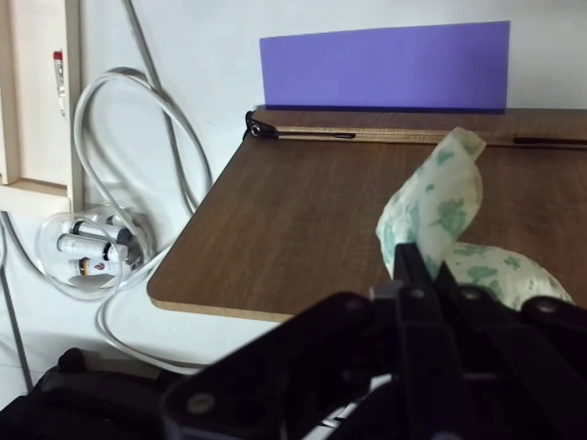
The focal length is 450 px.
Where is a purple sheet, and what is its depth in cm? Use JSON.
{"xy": [418, 67], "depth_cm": 47.6}
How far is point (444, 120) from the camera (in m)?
0.465
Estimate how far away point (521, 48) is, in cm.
45.1
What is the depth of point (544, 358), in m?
0.093
